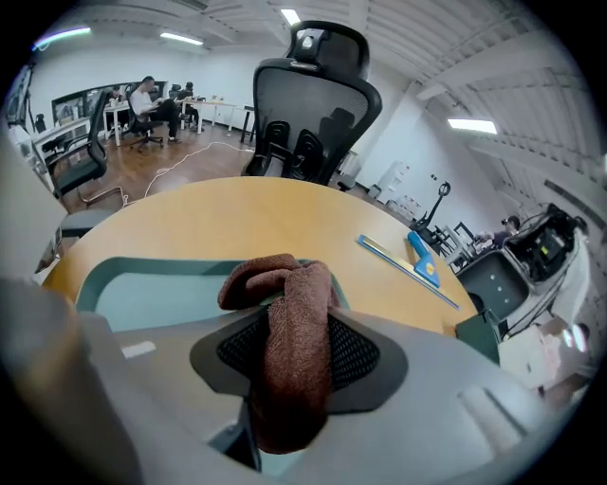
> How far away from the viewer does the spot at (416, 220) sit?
about 3.51 m
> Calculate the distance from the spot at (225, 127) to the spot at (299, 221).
about 5.20 m
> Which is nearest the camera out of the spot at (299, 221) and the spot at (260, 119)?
the spot at (299, 221)
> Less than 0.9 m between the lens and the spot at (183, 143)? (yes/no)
no
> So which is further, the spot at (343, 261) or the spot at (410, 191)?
the spot at (410, 191)
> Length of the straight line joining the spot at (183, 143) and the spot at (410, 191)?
about 5.33 m
